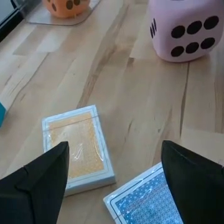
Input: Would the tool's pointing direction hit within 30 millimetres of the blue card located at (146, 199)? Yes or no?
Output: No.
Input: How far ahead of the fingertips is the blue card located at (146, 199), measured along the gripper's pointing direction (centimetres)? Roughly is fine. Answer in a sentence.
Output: Along where the gripper points, the separation between its tips and the blue card located at (146, 199) is 4 centimetres.
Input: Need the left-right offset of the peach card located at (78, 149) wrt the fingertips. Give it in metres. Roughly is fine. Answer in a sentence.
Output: The horizontal offset in the image from the tool tip to the peach card located at (78, 149) is 0.03 metres to the left.
